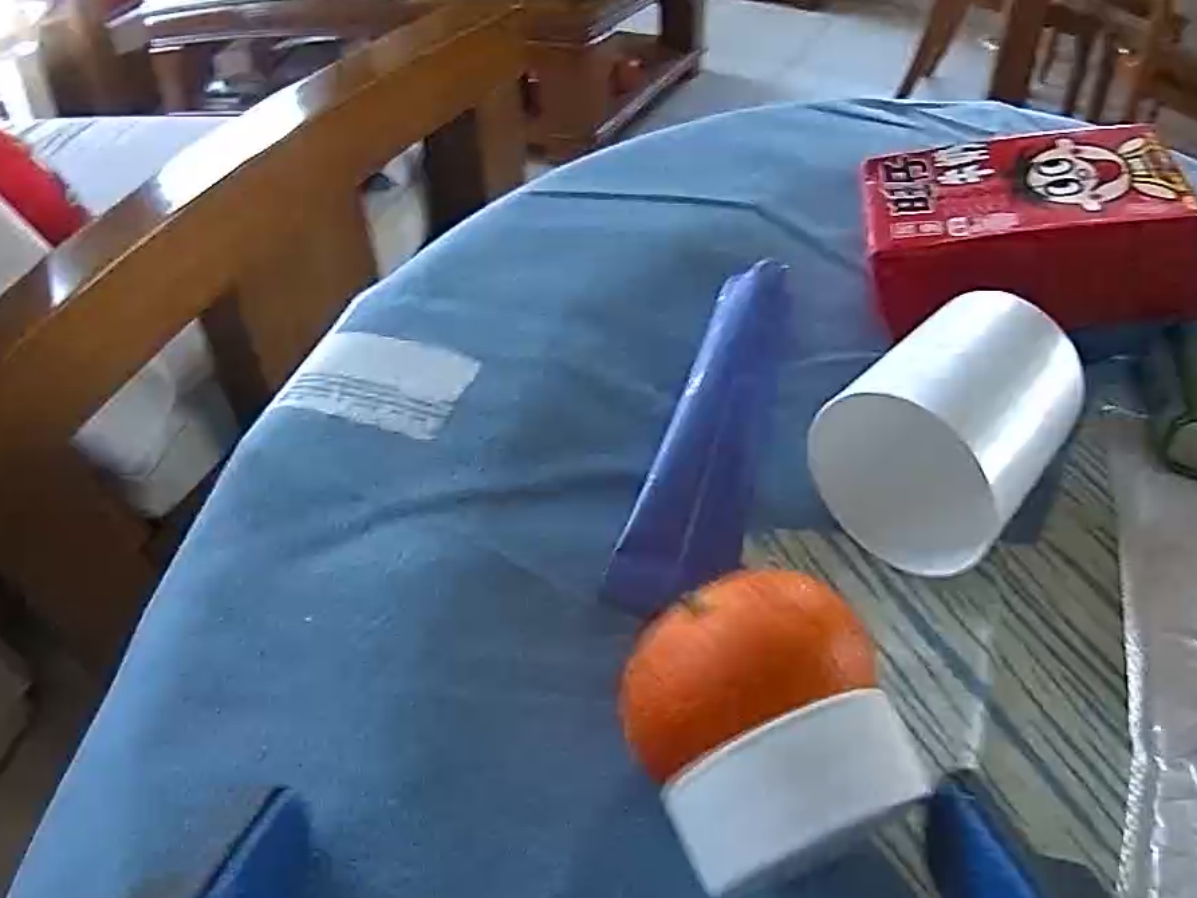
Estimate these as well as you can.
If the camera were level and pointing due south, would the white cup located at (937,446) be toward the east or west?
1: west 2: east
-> 1
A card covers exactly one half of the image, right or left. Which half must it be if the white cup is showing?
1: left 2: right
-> 1
